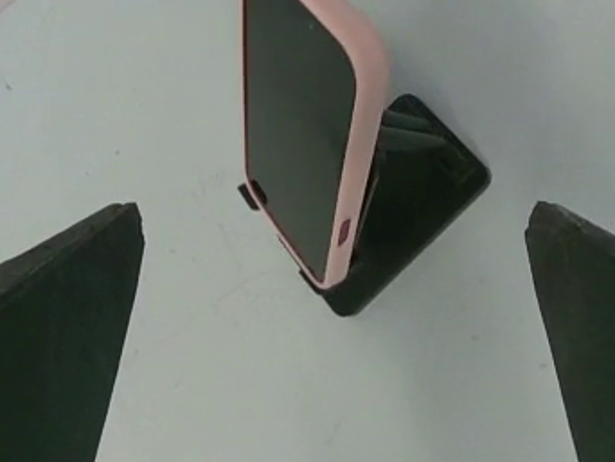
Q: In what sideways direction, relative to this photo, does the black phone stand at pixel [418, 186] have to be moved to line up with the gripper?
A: left
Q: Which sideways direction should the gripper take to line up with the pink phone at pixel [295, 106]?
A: left
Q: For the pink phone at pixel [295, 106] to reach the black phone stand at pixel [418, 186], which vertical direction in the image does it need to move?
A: down
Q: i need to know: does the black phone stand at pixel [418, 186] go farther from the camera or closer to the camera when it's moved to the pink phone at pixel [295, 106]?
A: closer
